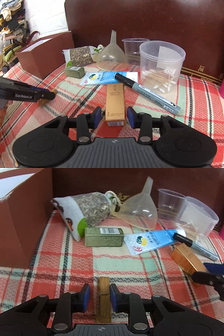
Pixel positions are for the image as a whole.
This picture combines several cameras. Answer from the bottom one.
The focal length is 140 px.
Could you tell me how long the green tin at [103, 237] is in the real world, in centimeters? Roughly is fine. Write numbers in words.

six centimetres

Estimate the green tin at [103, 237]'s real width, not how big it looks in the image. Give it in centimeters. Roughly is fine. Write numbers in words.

three centimetres

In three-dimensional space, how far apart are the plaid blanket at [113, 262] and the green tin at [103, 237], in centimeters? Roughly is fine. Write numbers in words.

four centimetres

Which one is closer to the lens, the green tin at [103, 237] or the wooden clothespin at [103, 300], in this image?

the wooden clothespin

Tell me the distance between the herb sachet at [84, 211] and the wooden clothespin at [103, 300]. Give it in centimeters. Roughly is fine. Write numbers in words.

fifteen centimetres

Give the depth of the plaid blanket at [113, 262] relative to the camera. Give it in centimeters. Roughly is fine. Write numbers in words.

twenty centimetres

